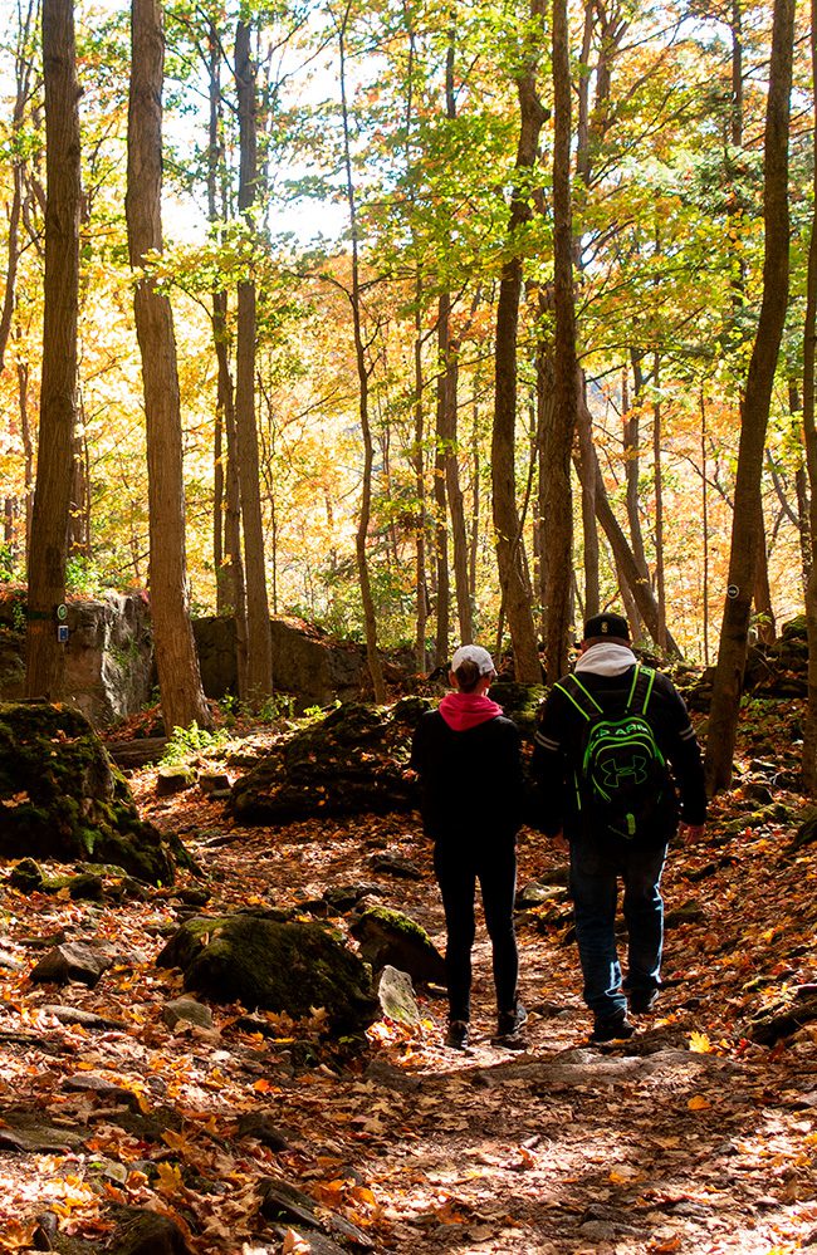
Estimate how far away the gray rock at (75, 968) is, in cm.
491.4
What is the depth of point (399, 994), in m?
5.801
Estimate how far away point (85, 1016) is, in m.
4.422
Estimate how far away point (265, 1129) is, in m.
3.598
